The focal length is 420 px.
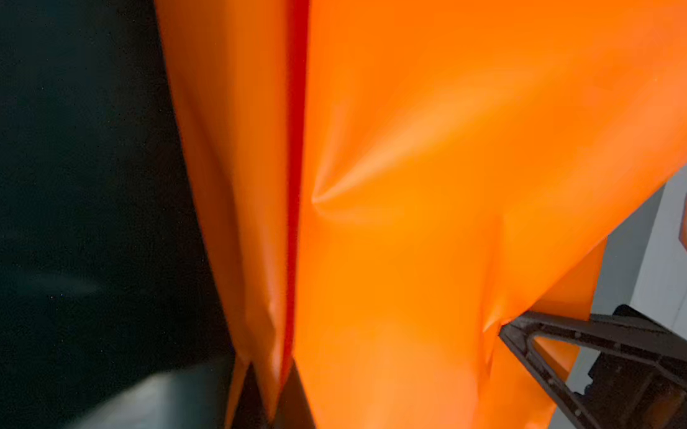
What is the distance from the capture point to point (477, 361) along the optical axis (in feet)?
0.75

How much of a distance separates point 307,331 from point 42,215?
75 millimetres

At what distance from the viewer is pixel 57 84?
0.185 feet

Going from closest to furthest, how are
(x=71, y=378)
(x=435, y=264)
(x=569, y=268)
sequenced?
(x=71, y=378) < (x=435, y=264) < (x=569, y=268)

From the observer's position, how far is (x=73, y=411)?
0.262 feet

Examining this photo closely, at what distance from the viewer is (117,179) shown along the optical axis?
7.1 centimetres

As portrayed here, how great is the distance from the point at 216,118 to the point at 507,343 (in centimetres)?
21.5

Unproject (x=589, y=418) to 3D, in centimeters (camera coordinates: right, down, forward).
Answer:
(11.8, 9.2, 25.2)

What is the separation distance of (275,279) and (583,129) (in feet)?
0.36

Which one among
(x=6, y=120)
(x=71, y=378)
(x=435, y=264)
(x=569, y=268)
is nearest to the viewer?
(x=6, y=120)

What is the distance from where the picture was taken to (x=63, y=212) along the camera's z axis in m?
0.07

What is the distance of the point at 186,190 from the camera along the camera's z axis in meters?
0.08

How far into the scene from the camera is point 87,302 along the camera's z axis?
75 mm

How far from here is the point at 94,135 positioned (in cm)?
6.5

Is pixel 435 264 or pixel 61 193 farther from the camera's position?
pixel 435 264

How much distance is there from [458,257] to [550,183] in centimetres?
4.1

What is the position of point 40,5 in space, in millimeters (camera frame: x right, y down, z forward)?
(-44, -28, 51)

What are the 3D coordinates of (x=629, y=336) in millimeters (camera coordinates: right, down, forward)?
(141, 54, 255)

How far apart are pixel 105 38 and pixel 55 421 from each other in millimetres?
69

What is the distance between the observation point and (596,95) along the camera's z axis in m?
0.13

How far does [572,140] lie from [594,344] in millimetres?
150

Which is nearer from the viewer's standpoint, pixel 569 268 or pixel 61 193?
pixel 61 193
